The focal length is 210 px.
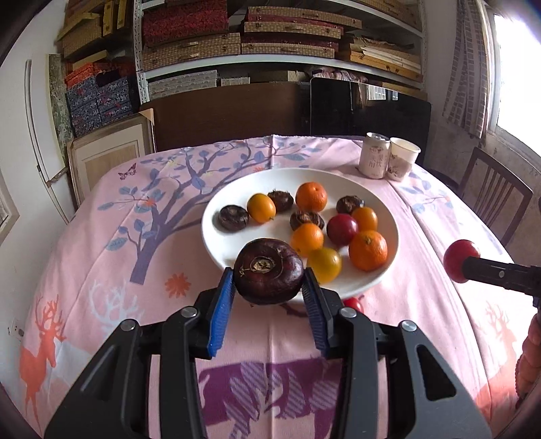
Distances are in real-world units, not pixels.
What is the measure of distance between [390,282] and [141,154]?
1190 mm

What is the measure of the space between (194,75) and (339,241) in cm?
114.2

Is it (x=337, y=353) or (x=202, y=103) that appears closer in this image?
(x=337, y=353)

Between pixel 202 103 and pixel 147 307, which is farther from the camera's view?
pixel 202 103

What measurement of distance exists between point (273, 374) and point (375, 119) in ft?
4.40

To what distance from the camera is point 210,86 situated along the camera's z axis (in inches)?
36.66

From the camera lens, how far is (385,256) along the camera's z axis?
20.0 cm

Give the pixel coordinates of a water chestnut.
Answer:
(268, 272)

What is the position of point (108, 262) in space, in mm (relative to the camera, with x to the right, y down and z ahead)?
(-228, 58, 229)

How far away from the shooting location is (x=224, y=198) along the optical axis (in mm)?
298

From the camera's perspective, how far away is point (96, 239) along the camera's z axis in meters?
0.26

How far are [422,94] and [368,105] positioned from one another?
0.63m

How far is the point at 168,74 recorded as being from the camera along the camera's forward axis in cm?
82.1

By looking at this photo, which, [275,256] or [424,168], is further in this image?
[424,168]

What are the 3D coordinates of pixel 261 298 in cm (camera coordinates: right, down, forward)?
(-0.4, 4.1, 10.7)

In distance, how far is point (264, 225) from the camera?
28.5 centimetres

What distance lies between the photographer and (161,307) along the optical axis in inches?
7.58

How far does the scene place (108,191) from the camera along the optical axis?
377 mm
